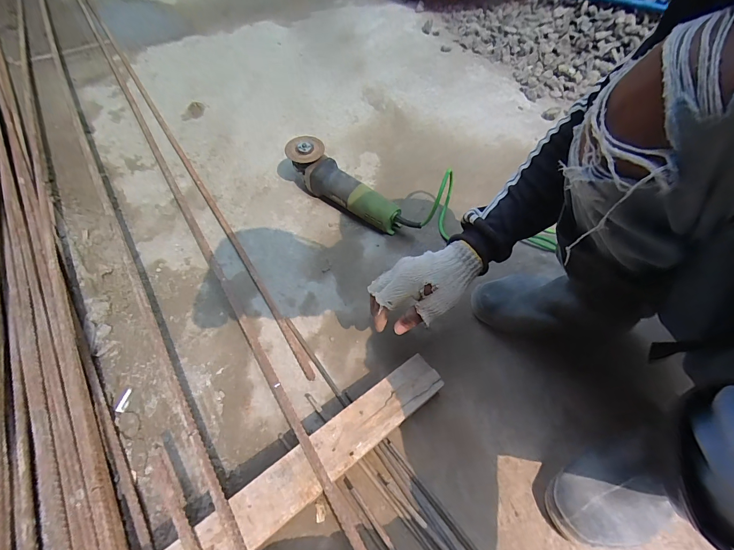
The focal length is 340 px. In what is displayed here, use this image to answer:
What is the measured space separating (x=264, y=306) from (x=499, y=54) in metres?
1.174

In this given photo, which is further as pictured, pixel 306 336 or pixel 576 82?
pixel 576 82

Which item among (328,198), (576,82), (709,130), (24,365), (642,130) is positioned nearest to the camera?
(709,130)

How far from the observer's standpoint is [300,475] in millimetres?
414

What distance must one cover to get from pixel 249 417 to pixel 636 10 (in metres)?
1.521

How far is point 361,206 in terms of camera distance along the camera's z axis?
722 mm

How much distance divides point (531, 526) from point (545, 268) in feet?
1.438

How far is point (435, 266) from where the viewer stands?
439mm

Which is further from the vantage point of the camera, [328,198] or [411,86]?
[411,86]

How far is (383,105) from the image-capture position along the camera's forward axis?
3.400 ft

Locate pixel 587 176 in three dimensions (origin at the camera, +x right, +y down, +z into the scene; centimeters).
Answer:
(16.5, -7.4, 25.8)

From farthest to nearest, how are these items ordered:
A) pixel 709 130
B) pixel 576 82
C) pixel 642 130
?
pixel 576 82 > pixel 642 130 > pixel 709 130

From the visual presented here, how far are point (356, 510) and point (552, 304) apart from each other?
0.421 m

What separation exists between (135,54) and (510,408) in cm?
143.4

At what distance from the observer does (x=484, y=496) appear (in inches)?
18.23

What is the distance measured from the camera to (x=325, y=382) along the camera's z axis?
0.538 meters

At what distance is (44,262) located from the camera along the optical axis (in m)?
0.623

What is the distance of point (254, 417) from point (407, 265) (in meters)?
0.317

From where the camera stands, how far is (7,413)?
0.478m

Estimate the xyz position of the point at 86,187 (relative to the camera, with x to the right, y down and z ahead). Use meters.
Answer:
(-0.619, -0.193, 0.756)

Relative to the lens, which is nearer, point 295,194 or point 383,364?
point 383,364

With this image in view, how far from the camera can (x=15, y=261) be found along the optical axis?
0.607 meters

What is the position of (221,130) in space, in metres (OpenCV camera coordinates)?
(-0.387, -0.383, 0.909)
